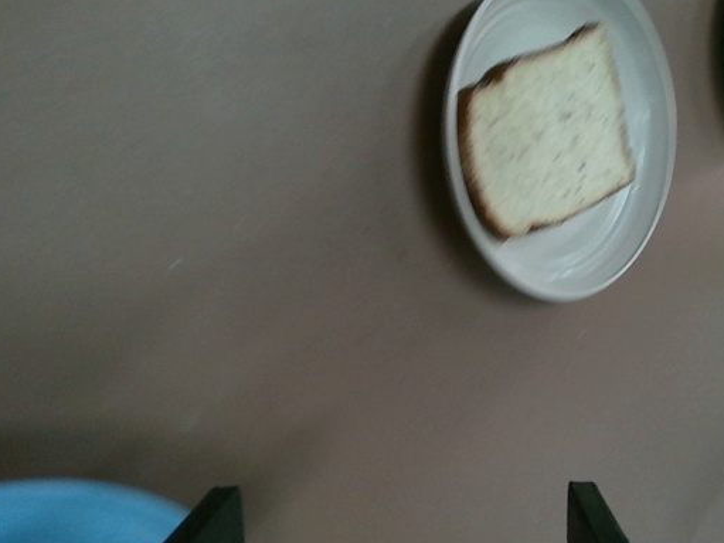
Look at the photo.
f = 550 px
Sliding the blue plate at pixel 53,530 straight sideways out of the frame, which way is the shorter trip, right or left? left
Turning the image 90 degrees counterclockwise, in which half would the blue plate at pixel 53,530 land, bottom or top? bottom
